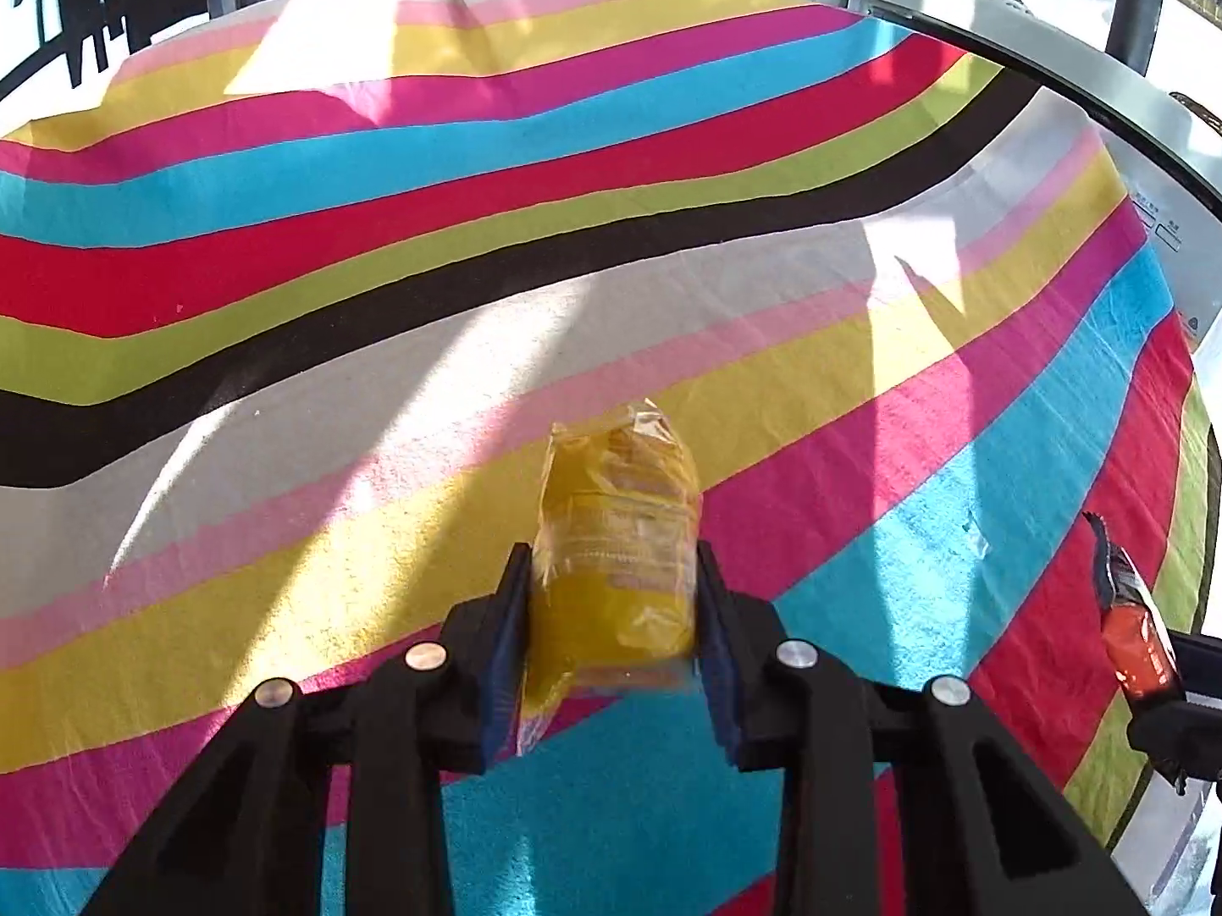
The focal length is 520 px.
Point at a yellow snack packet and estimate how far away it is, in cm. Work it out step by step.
Position in the image: (614, 554)
Edge pixels: (533, 573), (694, 586)
Apparent size = sqrt((694 - 533)^2 + (586 - 573)^2) = 162 px
Real size ≈ 3.0 cm
Distance from the camera = focal length * real size / apparent size = 520 * 3.0 / 162 = 9.6 cm
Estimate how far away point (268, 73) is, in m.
0.238
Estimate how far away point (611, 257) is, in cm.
25.9
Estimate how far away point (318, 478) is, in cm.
16.1
